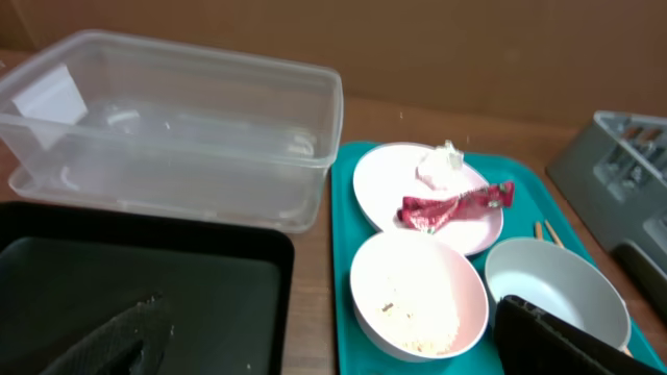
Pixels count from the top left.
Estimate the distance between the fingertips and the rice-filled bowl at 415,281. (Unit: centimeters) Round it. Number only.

25

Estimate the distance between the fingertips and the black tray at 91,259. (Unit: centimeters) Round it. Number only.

31

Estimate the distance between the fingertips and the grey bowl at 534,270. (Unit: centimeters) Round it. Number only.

34

